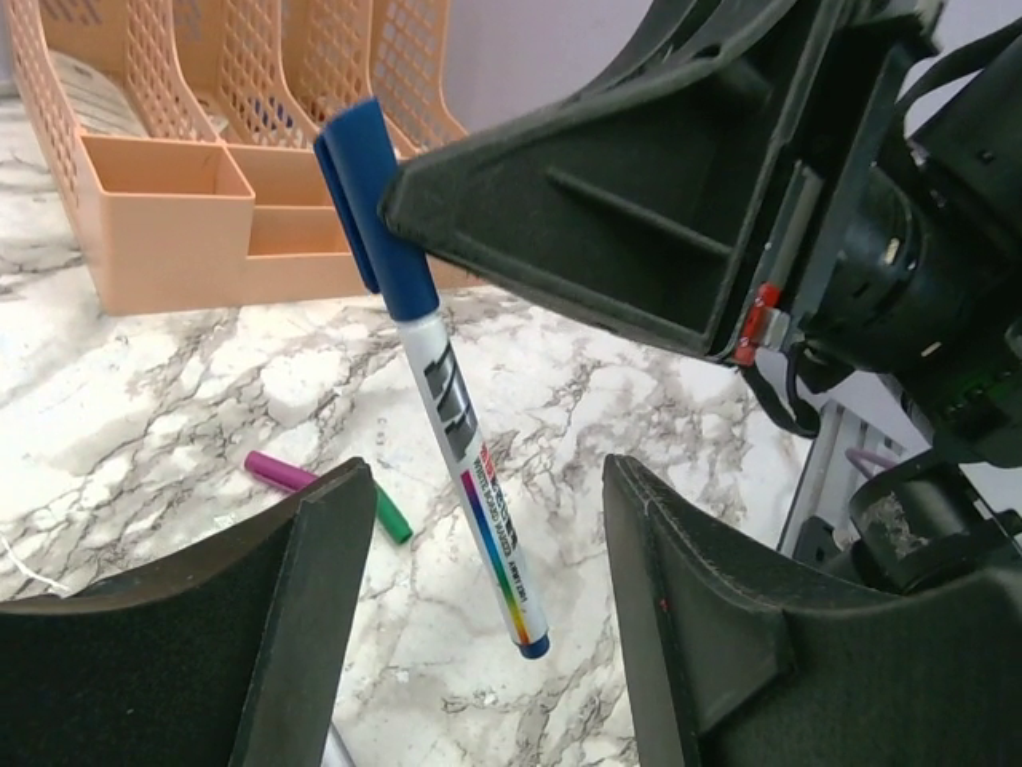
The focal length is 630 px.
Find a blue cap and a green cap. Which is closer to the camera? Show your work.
Blue cap: pixel (353, 147), depth ≈ 11.3 cm
Green cap: pixel (388, 515), depth ≈ 35.9 cm
Comparison: 11.3 < 35.9
Closer: blue cap
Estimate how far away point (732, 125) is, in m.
0.150
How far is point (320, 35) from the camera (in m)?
0.610
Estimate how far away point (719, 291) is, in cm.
14.7
